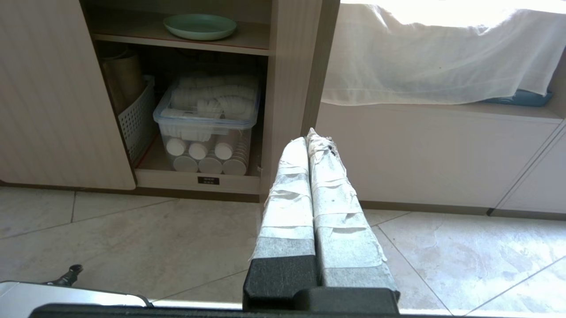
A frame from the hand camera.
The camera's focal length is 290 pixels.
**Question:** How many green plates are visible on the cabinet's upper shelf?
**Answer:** There is one green plate on the upper shelf.

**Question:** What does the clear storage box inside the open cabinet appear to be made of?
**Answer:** Transparent plastic

**Question:** I want to know how far the spot at (442, 53) is from the camera. No need to be exact. Write numbers in words.
**Answer:** seven hundred thirty-nine millimetres

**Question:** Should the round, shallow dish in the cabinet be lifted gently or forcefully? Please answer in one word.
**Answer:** Gently

**Question:** the depth at point (154, 140)? No need to be exact. Write numbers in words.
**Answer:** one thousand sixty-seven millimetres

**Question:** distance camera point (411, 225)
No need to be exact. Write numbers in words.
**Answer:** nine hundred ninety-nine millimetres

